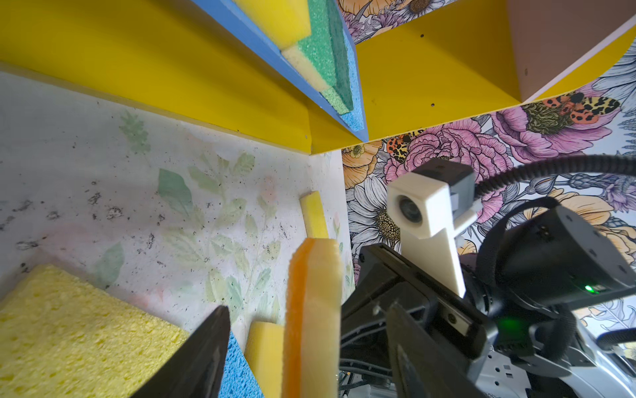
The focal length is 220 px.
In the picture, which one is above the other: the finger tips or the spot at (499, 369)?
The finger tips
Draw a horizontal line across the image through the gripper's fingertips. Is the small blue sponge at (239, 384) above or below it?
Below
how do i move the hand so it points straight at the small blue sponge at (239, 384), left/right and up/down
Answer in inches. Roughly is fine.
Left by 3 in, down by 7 in
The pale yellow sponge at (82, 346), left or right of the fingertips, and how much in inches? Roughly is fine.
Left by 6 in
